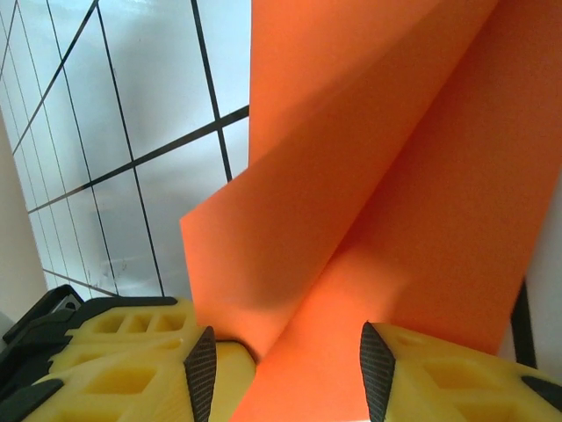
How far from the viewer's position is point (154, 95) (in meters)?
0.18

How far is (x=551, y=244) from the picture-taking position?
0.233ft

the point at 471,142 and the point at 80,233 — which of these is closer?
the point at 471,142

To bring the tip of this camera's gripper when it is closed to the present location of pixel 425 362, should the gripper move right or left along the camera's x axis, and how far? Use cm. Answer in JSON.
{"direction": "right", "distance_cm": 2.7}

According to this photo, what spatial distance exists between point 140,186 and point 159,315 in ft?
0.36

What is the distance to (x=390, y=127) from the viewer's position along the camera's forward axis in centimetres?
8.2

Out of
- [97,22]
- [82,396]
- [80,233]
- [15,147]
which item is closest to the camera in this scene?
[82,396]

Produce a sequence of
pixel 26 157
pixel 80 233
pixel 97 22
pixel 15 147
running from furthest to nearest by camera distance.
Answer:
pixel 15 147 > pixel 26 157 > pixel 80 233 > pixel 97 22

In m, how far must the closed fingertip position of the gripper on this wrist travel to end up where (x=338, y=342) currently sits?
0.02

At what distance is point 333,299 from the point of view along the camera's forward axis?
107 mm

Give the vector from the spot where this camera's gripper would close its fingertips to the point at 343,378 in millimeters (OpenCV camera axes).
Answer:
(18, 18, 18)

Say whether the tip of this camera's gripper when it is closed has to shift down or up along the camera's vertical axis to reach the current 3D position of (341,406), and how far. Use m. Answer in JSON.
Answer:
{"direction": "down", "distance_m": 0.029}

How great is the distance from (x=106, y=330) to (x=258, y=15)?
0.412ft

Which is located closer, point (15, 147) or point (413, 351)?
point (413, 351)

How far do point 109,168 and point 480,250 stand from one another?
9.74 inches

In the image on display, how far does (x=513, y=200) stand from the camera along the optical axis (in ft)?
0.24

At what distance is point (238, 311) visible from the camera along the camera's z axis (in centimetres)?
10.7

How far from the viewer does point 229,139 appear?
0.14 meters

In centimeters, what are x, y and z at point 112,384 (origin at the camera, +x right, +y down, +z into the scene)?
(-3.4, 3.5, 7.0)

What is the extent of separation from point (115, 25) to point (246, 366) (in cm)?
19.6

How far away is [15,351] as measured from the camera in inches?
4.90

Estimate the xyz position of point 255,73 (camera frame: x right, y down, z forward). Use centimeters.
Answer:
(-0.8, -4.7, 11.6)

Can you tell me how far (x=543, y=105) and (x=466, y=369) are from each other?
0.178ft

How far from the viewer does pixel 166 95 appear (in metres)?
0.17

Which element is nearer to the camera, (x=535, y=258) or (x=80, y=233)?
(x=535, y=258)

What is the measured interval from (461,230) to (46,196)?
1.633 ft

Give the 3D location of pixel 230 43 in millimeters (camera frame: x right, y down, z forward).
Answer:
(-19, -64, 129)
